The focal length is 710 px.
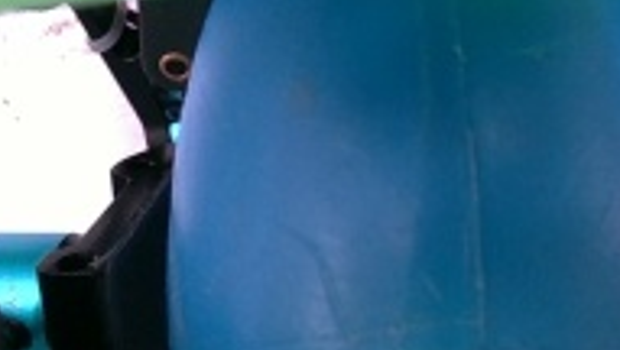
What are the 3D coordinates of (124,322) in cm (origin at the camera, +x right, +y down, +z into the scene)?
(-2.1, 1.7, 8.3)

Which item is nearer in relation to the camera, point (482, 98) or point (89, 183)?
point (482, 98)

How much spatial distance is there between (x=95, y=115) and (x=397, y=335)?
0.794 feet

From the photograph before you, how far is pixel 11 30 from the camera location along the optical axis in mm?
277

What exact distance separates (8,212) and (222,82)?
25.8 centimetres

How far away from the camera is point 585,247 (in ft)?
0.206

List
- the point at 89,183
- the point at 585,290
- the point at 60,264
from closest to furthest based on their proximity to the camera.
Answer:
the point at 585,290
the point at 60,264
the point at 89,183

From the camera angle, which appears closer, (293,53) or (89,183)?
(293,53)

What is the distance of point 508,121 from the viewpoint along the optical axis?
0.211ft

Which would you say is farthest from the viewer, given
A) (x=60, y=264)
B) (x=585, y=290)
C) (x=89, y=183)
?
(x=89, y=183)

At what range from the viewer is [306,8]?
70mm

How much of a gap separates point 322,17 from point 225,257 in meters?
0.025

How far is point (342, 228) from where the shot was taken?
65 mm

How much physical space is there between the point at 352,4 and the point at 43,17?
9.19 inches

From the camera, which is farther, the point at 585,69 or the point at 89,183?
the point at 89,183

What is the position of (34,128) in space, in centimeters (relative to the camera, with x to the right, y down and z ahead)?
(-11.0, -1.9, 28.9)

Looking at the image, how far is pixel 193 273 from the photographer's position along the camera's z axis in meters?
0.072

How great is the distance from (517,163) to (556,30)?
1.3 centimetres

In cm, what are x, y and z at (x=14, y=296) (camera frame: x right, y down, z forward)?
(-3.4, 1.4, 8.4)

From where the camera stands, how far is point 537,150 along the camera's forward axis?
0.064m

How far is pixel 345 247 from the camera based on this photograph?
65 millimetres

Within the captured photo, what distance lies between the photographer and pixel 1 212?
0.303 metres
